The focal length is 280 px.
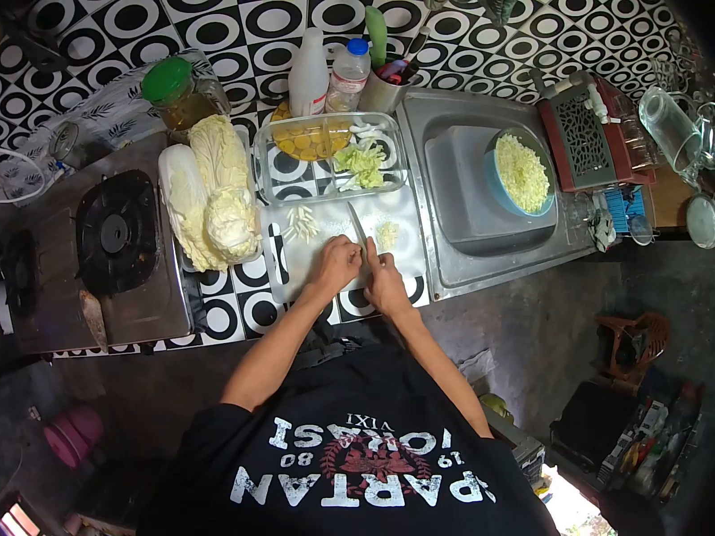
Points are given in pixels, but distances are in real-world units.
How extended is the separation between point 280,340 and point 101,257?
0.389 metres

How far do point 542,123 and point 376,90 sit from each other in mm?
612

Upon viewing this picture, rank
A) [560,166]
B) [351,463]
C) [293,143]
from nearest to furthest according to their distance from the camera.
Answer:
[351,463] < [293,143] < [560,166]

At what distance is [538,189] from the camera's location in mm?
526

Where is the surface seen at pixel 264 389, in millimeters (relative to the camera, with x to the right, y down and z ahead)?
(-128, 171, 345)

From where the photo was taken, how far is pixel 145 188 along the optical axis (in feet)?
1.160

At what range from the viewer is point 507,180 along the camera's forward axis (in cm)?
50.6

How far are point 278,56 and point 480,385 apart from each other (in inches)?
72.83

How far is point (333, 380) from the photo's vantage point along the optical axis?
37.5 cm

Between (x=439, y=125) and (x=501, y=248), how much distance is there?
37.3cm

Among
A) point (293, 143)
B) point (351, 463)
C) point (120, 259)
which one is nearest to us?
point (351, 463)

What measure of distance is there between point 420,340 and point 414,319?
39 millimetres

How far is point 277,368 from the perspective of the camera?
1.216ft

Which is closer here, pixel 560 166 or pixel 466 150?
pixel 466 150

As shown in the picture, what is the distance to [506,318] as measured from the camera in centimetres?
155.6

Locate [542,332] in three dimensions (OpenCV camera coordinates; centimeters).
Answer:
(134.4, 46.0, 161.5)

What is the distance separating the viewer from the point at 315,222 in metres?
0.535

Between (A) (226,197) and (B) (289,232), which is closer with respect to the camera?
(A) (226,197)

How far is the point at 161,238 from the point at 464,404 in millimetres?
543

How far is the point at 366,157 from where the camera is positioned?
0.515 metres

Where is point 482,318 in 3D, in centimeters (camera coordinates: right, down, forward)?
(75.2, 29.9, 151.5)

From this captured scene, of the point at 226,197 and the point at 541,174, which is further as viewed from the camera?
the point at 541,174

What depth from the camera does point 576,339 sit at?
1704 millimetres
